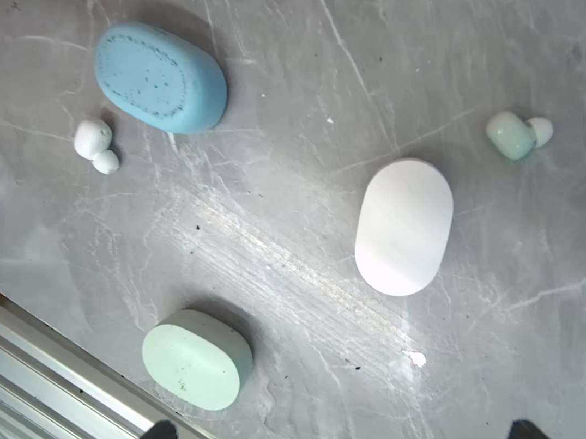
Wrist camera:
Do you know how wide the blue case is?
0.039 m

